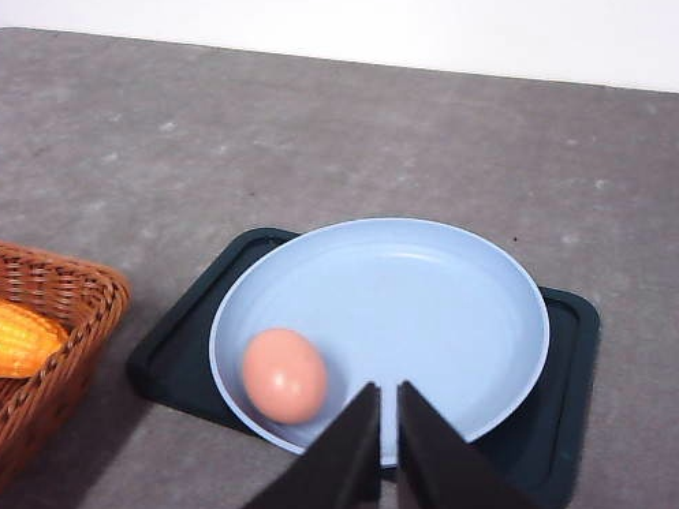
More than 0.7m between the camera and the plate located at column 416, row 309? (yes/no)
no

Check whether the surface at column 123, row 139 lies at a greater depth than the black tray located at column 559, row 404. (yes/no)
yes

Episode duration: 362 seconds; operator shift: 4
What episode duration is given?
362 seconds

quick q: the counter located at column 648, row 186 under 1m from the cam? (yes/no)
yes

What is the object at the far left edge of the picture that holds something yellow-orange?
A brown woven basket

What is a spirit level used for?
It is used to check whether a surface is perfectly horizontal or vertical.

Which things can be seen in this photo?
An egg, a light blue plate, a dark tray, a woven basket with a yellow-orange item like corn, a grey tabletop and dark gripper fingers.

What's the range from the camera to the surface at column 465, row 356? Reply in plain English.
The surface at column 465, row 356 is at a depth of 0.367m.

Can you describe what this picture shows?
A gripper reaches toward a light blue plate holding a pinkish-brown egg, set on a dark tray on a grey surface, with a woven basket at the left.

